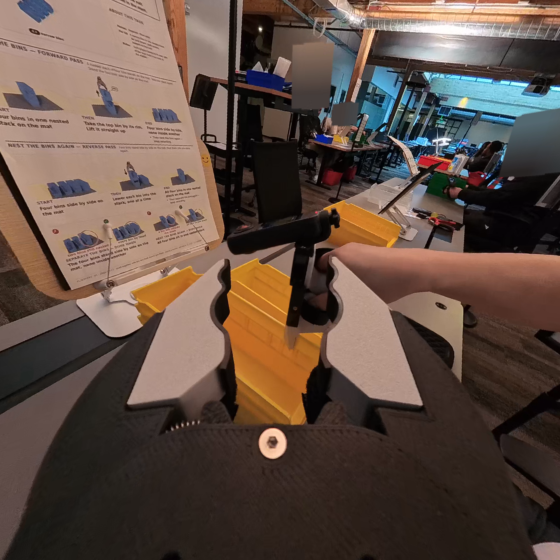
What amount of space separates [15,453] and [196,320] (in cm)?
41.9

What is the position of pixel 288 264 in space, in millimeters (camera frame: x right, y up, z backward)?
(30, 53, -780)

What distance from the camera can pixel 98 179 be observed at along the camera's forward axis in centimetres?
34.8

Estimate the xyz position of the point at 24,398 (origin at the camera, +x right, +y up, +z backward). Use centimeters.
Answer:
(-37.4, -17.4, -34.4)

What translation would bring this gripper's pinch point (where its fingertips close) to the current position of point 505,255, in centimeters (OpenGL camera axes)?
(25.7, 1.4, -11.4)

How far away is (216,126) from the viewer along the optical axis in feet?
15.809

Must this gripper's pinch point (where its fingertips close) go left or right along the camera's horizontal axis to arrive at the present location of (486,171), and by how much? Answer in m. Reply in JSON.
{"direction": "right", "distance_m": 2.827}

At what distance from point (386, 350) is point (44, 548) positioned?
0.282 ft

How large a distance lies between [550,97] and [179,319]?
25.864 feet

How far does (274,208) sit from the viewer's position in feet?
3.985

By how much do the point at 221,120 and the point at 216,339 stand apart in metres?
5.926

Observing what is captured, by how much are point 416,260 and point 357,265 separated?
6.3 cm

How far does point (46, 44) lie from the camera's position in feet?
0.942

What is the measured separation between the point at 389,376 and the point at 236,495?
0.048 metres

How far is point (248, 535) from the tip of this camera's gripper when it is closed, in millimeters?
127

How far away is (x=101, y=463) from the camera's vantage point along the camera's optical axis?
0.051 m

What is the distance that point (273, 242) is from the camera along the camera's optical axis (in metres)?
0.266

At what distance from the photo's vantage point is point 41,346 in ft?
1.346

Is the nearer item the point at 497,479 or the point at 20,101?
the point at 497,479

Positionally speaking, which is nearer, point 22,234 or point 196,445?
point 196,445

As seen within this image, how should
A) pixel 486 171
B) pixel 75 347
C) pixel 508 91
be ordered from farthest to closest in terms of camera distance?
1. pixel 508 91
2. pixel 486 171
3. pixel 75 347

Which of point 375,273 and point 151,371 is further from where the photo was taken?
point 375,273

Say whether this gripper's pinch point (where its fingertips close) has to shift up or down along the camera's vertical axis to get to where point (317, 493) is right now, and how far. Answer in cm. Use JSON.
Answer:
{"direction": "down", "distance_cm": 5.4}

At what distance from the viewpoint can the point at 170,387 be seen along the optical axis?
6.5 centimetres

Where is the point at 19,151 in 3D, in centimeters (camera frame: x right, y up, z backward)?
(-31.2, 15.4, -28.1)

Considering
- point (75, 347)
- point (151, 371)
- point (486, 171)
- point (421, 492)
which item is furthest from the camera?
point (486, 171)

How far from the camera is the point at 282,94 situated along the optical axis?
2.112 m
